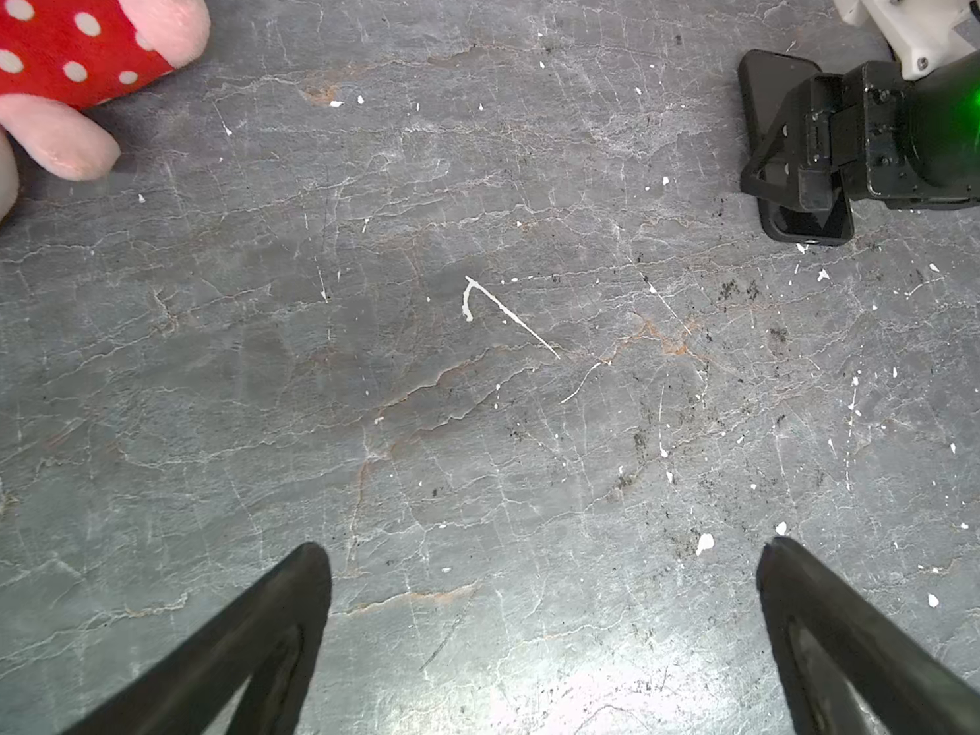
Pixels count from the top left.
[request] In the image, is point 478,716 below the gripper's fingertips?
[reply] Yes
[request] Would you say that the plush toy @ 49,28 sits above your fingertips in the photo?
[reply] Yes
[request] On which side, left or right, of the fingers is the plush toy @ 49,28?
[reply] Left
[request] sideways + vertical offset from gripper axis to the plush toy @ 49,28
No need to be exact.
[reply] 21 cm left, 11 cm up
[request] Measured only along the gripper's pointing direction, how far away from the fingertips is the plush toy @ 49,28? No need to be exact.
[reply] About 16 cm
